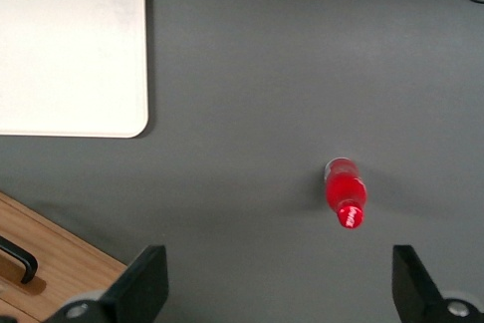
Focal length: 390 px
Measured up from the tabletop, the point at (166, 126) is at 0cm.
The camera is 59cm above the tabletop.
